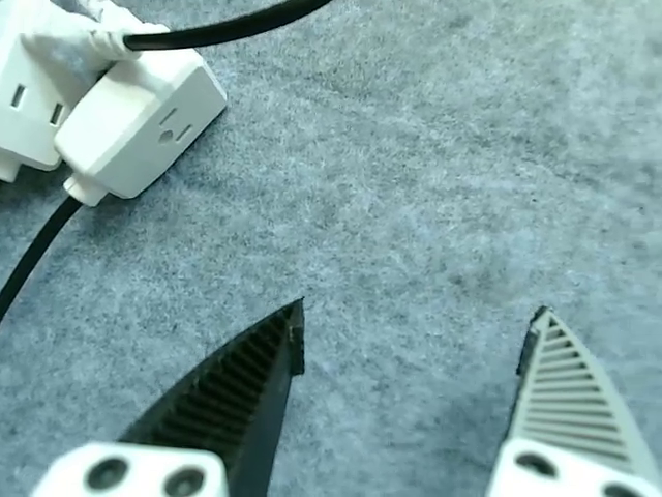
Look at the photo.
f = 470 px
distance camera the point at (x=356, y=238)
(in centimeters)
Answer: 14.6
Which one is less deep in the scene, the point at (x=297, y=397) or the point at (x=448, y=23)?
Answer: point at (x=297, y=397)
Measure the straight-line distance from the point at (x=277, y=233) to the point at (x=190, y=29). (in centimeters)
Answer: 6.2
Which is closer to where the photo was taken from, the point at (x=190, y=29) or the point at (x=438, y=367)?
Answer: point at (x=190, y=29)
